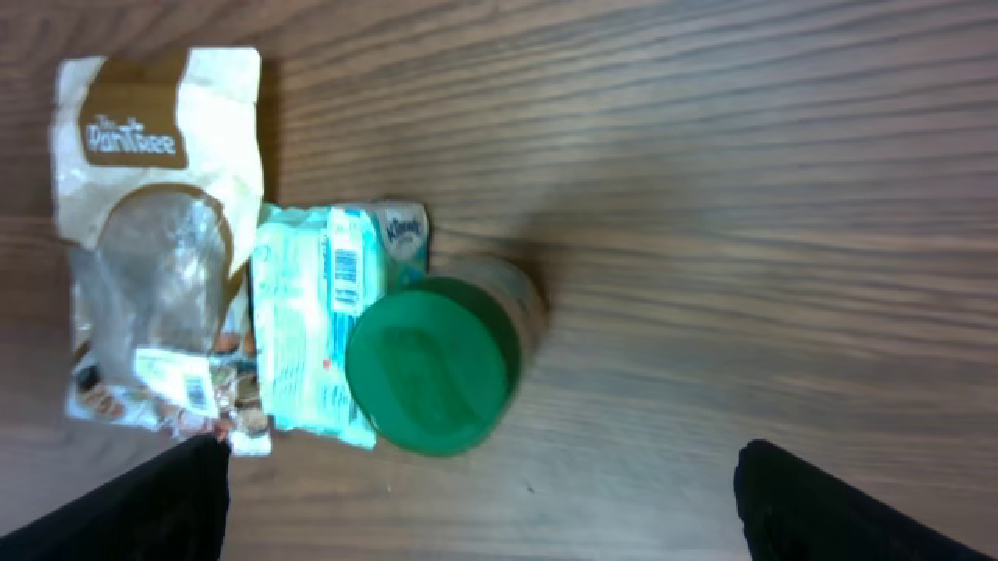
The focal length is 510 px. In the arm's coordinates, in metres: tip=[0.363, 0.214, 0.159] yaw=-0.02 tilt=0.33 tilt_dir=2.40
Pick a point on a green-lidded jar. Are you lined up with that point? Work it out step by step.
Green-lidded jar: at (442, 345)
Where the gripper would land: (578, 281)
Error right in the picture: about -0.041 m
Error up in the picture: about -0.009 m
Picture right, in the arm's axes = (cos(yaw), sin(yaw)) = (cos(-0.02), sin(-0.02)) = (1.000, -0.020)
Picture up, in the arm's axes = (-sin(yaw), cos(yaw)) = (0.020, 1.000)
Move = error right * picture right + error up * picture up = -0.041 * (1.000, -0.020) + (-0.009) * (0.020, 1.000) = (-0.041, -0.008) m
Target = tip + move = (0.363, 0.214) + (-0.041, -0.008) = (0.322, 0.206) m
Length of the move = sqrt((-0.041)^2 + (-0.008)^2) = 0.042 m
Lined up (within 0.02 m)? 0.042 >= 0.02, so no
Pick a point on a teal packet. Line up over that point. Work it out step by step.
Teal packet: at (340, 254)
Where the gripper would land: (578, 281)
Error right in the picture: about -0.102 m
Error up in the picture: about 0.016 m
Picture right, in the arm's axes = (cos(yaw), sin(yaw)) = (cos(-0.02), sin(-0.02)) = (1.000, -0.020)
Picture up, in the arm's axes = (-sin(yaw), cos(yaw)) = (0.020, 1.000)
Move = error right * picture right + error up * picture up = -0.102 * (1.000, -0.020) + 0.016 * (0.020, 1.000) = (-0.102, 0.018) m
Target = tip + move = (0.363, 0.214) + (-0.102, 0.018) = (0.261, 0.232) m
Length of the move = sqrt((-0.102)^2 + 0.018^2) = 0.104 m
Lined up before the move (within 0.02 m)? 0.104 >= 0.02, so no
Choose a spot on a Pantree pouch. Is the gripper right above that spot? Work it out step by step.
Pantree pouch: at (158, 176)
Where the gripper would land: (578, 281)
Error right in the picture: about -0.226 m
Error up in the picture: about 0.049 m
Picture right, in the arm's axes = (cos(yaw), sin(yaw)) = (cos(-0.02), sin(-0.02)) = (1.000, -0.020)
Picture up, in the arm's axes = (-sin(yaw), cos(yaw)) = (0.020, 1.000)
Move = error right * picture right + error up * picture up = -0.226 * (1.000, -0.020) + 0.049 * (0.020, 1.000) = (-0.225, 0.054) m
Target = tip + move = (0.363, 0.214) + (-0.225, 0.054) = (0.138, 0.268) m
Length of the move = sqrt((-0.225)^2 + 0.054^2) = 0.231 m
Lined up (within 0.02 m)? 0.231 >= 0.02, so no
